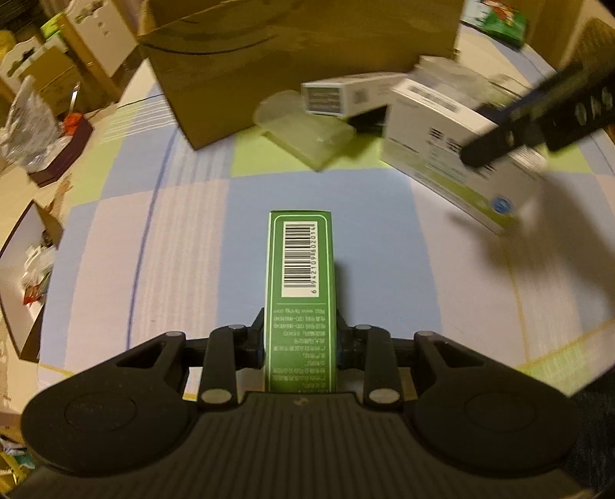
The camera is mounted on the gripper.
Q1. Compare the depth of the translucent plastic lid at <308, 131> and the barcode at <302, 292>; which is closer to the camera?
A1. barcode

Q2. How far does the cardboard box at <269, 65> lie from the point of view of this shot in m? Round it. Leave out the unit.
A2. 0.20

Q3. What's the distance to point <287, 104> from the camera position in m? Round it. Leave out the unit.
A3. 0.22

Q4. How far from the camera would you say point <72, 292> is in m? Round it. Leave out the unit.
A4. 0.19

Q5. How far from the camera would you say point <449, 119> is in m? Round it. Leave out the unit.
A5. 0.15

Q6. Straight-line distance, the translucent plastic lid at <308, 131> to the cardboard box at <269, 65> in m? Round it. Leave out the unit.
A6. 0.07

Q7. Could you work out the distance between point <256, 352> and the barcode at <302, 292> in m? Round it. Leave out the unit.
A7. 0.03

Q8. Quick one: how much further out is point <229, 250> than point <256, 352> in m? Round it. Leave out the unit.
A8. 0.10

